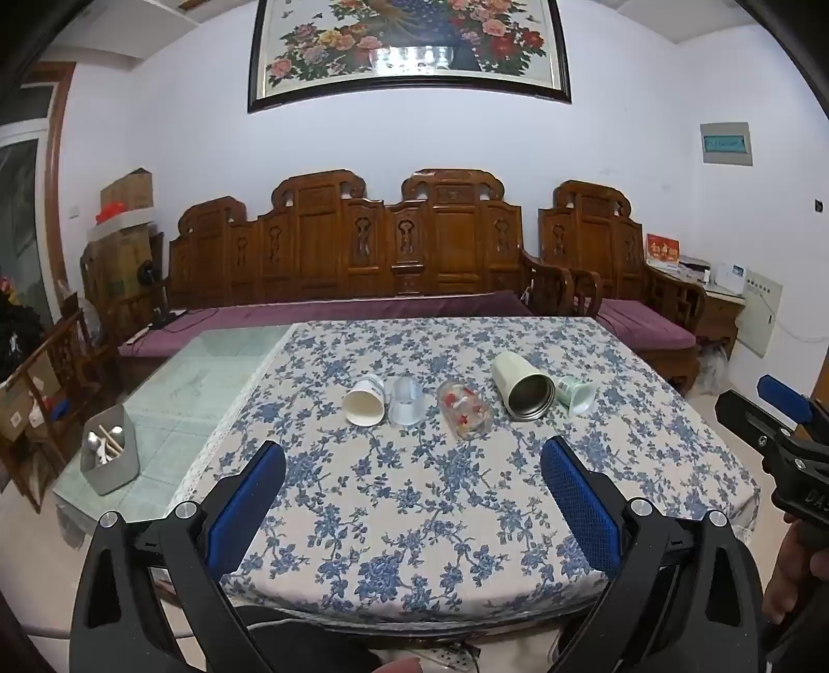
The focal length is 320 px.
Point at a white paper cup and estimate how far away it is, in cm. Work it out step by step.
Position in the image: (366, 400)
Endpoints: (343, 399), (384, 401)
Size in pixels = sqrt((384 - 343)^2 + (401 - 399)^2) = 41 px
Real size ≈ 7.0 cm
Depth = focal length * real size / size in pixels = 320 * 7.0 / 41 = 54.6 cm
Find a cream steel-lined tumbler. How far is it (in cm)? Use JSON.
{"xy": [521, 384], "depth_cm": 53.5}
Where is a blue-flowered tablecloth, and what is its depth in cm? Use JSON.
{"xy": [415, 518], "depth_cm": 36.0}
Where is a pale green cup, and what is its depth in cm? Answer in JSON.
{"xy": [576, 395], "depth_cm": 52.8}
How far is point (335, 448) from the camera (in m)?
0.475
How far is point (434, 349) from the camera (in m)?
0.785
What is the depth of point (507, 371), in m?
0.539
